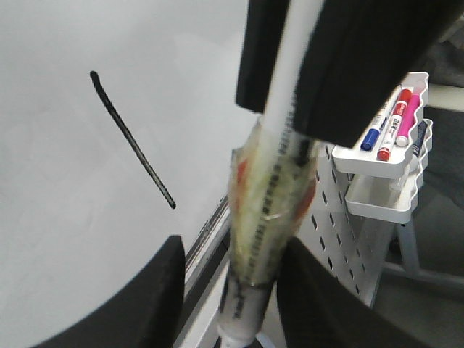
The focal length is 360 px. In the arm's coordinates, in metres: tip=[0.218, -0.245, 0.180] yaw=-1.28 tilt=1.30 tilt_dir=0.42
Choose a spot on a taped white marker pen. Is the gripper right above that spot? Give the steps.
Taped white marker pen: pixel (265, 218)
Going straight down, the gripper lands at: (231, 261)
Offset right in the picture ≈ 0.018 m
Offset up in the picture ≈ -0.004 m
Picture right, in the arm's axes = (cos(yaw), sin(yaw)) = (cos(-1.28), sin(-1.28)) = (0.287, -0.958)
Picture up, in the arm's axes = (-sin(yaw), cos(yaw)) = (0.958, 0.287)
Move = offset right * picture right + offset up * picture up = 0.018 * (0.287, -0.958) + (-0.004) * (0.958, 0.287) = (0.001, -0.018) m
New position = tip + move = (0.218, -0.245) + (0.001, -0.018) = (0.219, -0.263) m
Length of the move = sqrt(0.001^2 + (-0.018)^2) = 0.018 m
Lined up (within 0.02 m)? 0.018 < 0.02, so yes
